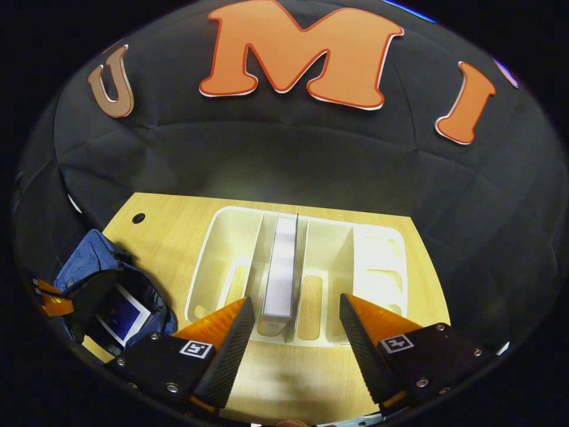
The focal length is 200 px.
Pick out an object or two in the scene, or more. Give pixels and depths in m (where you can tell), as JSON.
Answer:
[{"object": "schoolbag", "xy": [86, 261]}, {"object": "rack", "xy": [217, 261], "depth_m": 0.348}, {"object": "blue cover", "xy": [121, 314]}]

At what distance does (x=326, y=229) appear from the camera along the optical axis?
1.088ft

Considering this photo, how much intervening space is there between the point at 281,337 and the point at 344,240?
25.4 cm

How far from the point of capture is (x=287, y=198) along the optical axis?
57.7 centimetres

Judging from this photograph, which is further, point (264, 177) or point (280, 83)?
point (264, 177)

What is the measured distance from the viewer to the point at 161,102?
284 mm

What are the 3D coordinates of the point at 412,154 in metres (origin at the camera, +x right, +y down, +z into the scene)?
(0.302, -0.162, 0.358)

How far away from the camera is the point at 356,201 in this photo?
0.552 meters

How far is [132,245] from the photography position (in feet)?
1.420

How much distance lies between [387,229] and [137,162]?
71.6 cm

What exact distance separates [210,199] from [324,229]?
43.8cm

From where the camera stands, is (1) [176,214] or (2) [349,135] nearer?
(2) [349,135]

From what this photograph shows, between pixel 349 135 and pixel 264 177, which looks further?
pixel 264 177

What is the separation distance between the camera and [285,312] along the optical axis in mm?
164

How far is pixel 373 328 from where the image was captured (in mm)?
83

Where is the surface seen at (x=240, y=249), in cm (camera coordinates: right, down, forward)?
(-10.0, 9.2, 41.5)

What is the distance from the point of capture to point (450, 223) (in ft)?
1.772

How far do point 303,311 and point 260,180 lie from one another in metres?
0.393
